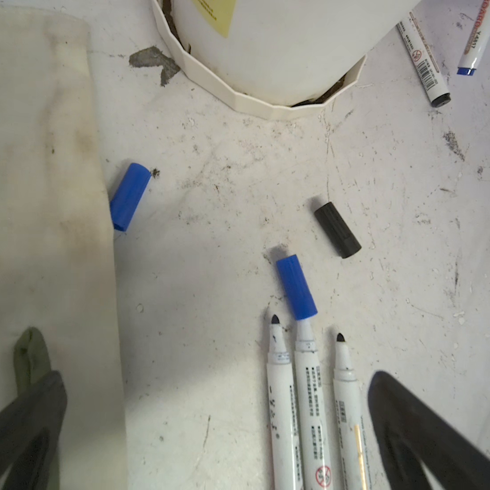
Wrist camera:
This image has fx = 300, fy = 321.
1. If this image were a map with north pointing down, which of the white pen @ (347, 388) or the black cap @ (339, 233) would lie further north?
the white pen
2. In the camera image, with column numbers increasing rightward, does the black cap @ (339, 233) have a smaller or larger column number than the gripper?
larger
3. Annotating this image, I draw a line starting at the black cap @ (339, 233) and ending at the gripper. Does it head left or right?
left
